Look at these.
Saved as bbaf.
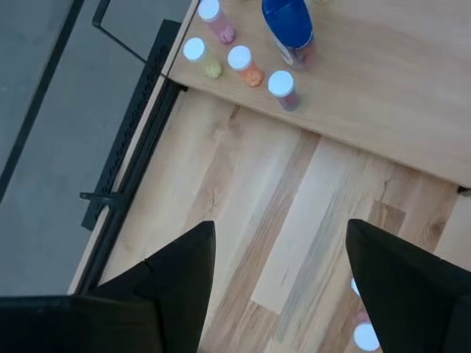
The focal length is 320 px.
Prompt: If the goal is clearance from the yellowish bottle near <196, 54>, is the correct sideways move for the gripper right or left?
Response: Right

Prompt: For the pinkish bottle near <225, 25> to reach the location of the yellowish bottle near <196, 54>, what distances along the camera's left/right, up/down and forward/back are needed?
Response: Left: 0.030 meters, down: 0.047 meters, back: 0.030 meters

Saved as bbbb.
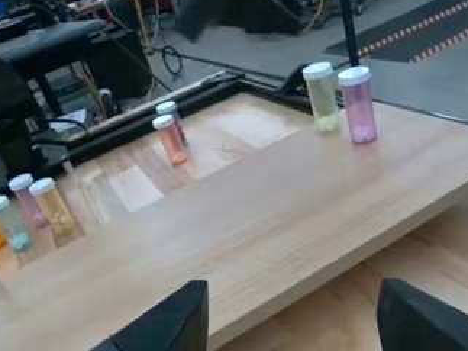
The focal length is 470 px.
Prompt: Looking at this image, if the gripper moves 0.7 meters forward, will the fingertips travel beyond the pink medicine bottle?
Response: Yes

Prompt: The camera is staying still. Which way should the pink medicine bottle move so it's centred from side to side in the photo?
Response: Left

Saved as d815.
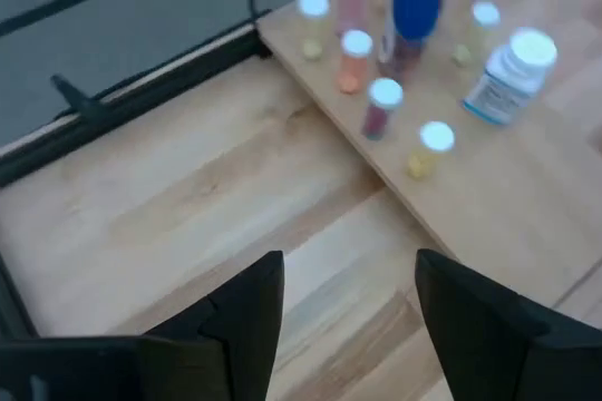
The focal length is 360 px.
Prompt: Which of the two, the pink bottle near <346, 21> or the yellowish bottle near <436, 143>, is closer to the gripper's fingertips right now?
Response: The yellowish bottle

